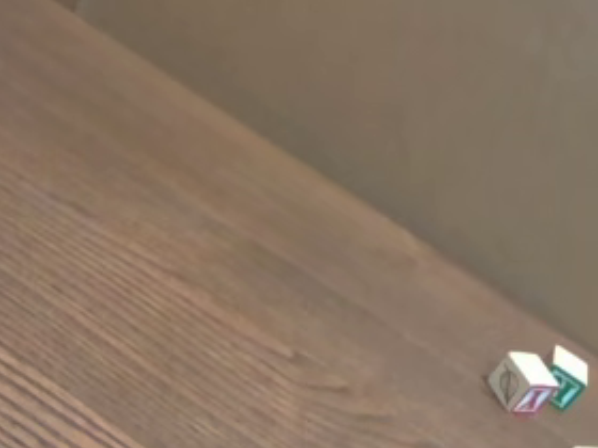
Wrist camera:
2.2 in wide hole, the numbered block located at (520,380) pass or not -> yes
